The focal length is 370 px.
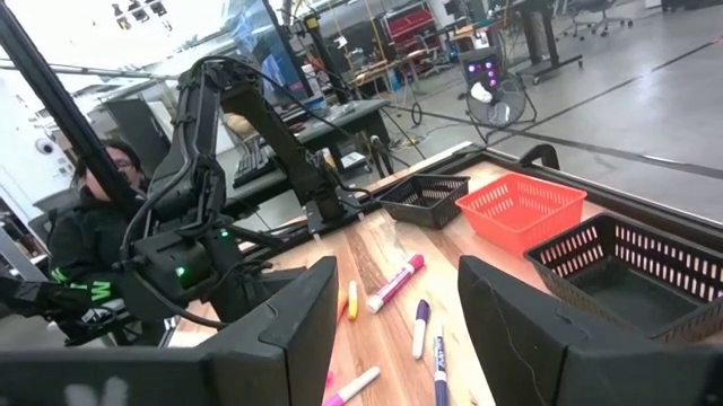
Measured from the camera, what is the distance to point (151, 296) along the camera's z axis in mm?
334

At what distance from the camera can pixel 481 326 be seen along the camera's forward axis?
0.09 m

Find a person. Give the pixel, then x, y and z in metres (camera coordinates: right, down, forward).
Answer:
[92, 214], at (-0.911, 0.031, 1.228)

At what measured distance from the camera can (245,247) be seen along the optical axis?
0.86m

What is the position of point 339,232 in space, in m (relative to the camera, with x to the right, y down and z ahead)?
(-0.049, 0.059, 0.790)

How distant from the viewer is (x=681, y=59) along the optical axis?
3335mm

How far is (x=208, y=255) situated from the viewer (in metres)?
0.38

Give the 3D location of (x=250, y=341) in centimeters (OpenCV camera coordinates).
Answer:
(-1.8, 2.2, 6.0)

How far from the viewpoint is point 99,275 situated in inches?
46.48

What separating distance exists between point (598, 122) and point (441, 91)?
2051 millimetres

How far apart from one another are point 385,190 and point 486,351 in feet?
2.57

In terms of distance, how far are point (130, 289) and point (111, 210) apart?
1.14 metres

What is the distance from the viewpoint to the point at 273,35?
41.49 inches

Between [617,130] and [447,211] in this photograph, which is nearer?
[447,211]

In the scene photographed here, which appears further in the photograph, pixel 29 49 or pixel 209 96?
pixel 29 49

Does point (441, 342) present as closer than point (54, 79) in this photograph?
Yes

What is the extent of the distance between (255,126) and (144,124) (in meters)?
4.13

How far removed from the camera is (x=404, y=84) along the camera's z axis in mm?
4780
